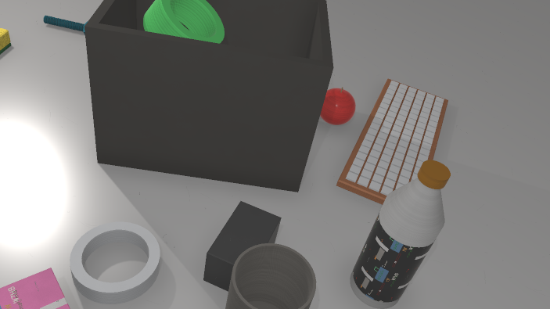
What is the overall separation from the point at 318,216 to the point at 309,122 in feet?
0.478

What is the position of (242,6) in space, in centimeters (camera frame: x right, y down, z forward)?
(-5.0, -22.7, 74.2)

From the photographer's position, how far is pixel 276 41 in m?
0.778

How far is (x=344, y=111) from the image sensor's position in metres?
0.840

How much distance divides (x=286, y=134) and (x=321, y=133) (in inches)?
7.98

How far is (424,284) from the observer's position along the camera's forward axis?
646 millimetres

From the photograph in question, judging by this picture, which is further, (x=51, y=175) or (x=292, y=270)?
(x=51, y=175)

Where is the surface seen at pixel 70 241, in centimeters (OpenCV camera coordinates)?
(-25.4, 10.8, 60.4)

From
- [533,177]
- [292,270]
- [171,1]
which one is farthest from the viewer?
[533,177]

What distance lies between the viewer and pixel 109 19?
621 mm

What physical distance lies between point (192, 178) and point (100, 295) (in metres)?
0.229

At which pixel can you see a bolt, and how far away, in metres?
(64, 23), 0.957 metres

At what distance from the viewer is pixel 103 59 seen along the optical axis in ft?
1.959

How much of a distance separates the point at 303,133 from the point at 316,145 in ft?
0.561

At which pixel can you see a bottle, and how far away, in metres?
(400, 238), 0.523 metres

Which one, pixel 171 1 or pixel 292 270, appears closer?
pixel 292 270

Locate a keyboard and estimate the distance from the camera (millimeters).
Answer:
[393,141], 844 millimeters

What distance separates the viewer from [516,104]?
1.049m

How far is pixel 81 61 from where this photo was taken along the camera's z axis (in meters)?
0.898

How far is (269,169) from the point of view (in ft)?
2.320
